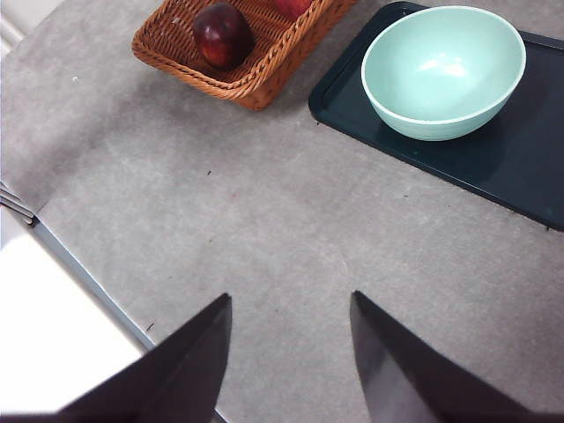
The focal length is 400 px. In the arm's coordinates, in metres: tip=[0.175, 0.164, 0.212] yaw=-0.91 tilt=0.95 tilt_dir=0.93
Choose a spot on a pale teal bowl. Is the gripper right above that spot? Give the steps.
Pale teal bowl: at (443, 68)
Going straight down, the gripper lands at: (381, 384)
Error right in the image: about 0.088 m
Error up in the image: about 0.261 m
Image right, in the arm's axes = (cos(yaw), sin(yaw)) = (cos(-0.91), sin(-0.91)) = (0.614, -0.790)
Image up, in the arm's axes = (-sin(yaw), cos(yaw)) = (0.790, 0.614)
Move = error right * image right + error up * image up = 0.088 * (0.614, -0.790) + 0.261 * (0.790, 0.614) = (0.260, 0.091) m
Target = tip + move = (0.175, 0.164) + (0.260, 0.091) = (0.435, 0.255) m
Distance to move = sqrt(0.260^2 + 0.091^2) = 0.275 m
Lined up (within 0.02 m)? 0.275 >= 0.02, so no
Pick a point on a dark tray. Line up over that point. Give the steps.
Dark tray: at (508, 162)
Going straight down, the gripper lands at: (381, 384)
Error right in the image: about 0.118 m
Error up in the image: about 0.158 m
Image right, in the arm's axes = (cos(yaw), sin(yaw)) = (cos(-0.91), sin(-0.91)) = (0.614, -0.790)
Image up, in the arm's axes = (-sin(yaw), cos(yaw)) = (0.790, 0.614)
Move = error right * image right + error up * image up = 0.118 * (0.614, -0.790) + 0.158 * (0.790, 0.614) = (0.197, 0.004) m
Target = tip + move = (0.175, 0.164) + (0.197, 0.004) = (0.372, 0.168) m
Distance to move = sqrt(0.197^2 + 0.004^2) = 0.197 m
Lined up before the move (within 0.02 m)? 0.197 >= 0.02, so no
